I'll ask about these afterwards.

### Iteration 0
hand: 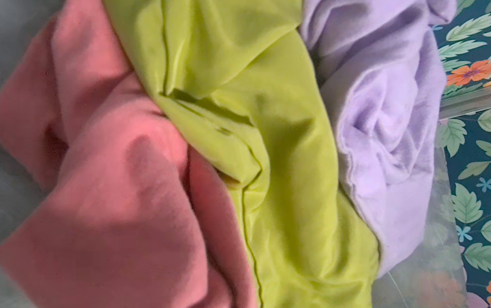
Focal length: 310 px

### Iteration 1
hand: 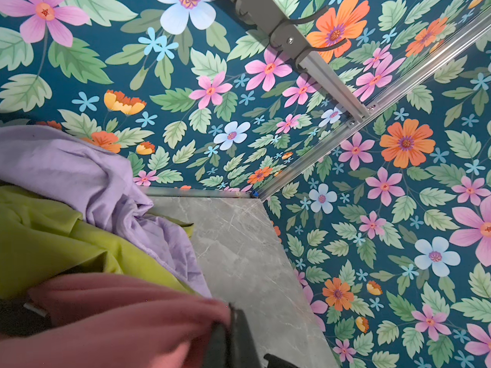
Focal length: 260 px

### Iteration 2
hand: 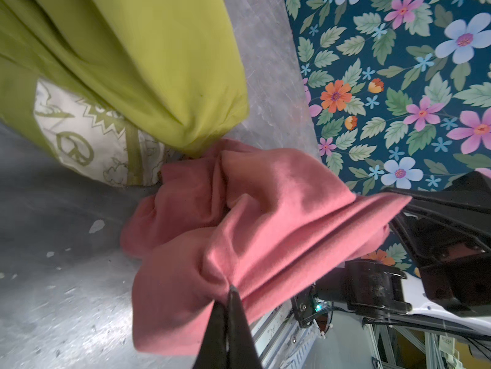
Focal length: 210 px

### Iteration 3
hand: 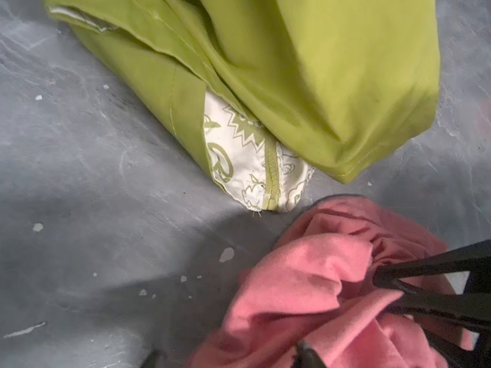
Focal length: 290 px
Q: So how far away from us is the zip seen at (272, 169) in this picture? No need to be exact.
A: 229 mm
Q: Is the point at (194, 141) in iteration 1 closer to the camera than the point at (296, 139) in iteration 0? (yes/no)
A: no
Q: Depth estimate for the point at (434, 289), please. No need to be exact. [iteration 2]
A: 187 mm
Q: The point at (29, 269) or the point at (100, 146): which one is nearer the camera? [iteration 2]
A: the point at (29, 269)
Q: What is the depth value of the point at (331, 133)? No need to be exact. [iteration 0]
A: 149 mm
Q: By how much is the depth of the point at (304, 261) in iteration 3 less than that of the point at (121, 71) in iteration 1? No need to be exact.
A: 163 mm
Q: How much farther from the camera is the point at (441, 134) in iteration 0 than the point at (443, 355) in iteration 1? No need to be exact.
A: 162 mm
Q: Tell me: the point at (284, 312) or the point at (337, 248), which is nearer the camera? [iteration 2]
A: the point at (337, 248)
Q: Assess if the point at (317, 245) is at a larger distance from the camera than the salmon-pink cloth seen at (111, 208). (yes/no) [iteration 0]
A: yes
